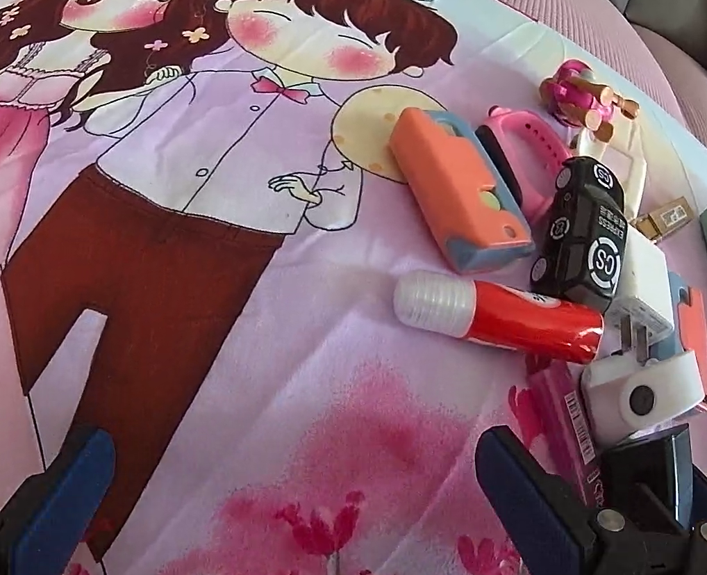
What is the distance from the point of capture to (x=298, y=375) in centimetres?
12.3

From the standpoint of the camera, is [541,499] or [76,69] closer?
[541,499]

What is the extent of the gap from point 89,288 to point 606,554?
0.151 metres

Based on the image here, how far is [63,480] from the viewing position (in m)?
0.068

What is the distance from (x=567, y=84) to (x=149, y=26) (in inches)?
8.60

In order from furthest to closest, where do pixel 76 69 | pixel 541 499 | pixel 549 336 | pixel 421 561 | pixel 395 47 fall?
pixel 395 47 > pixel 76 69 > pixel 549 336 > pixel 421 561 > pixel 541 499

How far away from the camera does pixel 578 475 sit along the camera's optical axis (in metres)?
0.126

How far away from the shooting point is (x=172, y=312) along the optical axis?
0.120m

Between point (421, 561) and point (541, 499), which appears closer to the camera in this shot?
point (541, 499)

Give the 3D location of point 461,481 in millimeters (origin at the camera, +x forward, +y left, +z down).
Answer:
(122, -36, 60)

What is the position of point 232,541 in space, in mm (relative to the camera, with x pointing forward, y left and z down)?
(96, 31, 68)

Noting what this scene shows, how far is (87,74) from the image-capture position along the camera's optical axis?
0.154 m

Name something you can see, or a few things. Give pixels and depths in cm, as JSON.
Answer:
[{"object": "red glue stick", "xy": [510, 318], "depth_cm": 13.1}]

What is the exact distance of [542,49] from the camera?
27.3cm

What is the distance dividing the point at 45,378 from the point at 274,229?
0.293 ft

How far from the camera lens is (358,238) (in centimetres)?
15.0

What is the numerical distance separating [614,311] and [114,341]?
0.190 meters

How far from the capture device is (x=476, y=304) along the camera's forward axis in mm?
131
